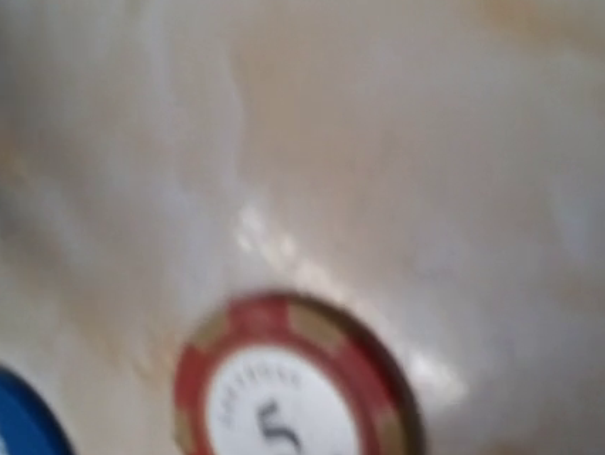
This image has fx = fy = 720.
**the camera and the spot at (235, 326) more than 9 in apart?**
Nope.

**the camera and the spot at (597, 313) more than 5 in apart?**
Nope.

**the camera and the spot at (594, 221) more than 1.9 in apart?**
Yep.

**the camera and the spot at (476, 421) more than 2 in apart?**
Yep.

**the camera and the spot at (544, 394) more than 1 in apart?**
Yep.

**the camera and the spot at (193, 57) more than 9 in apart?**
Nope.

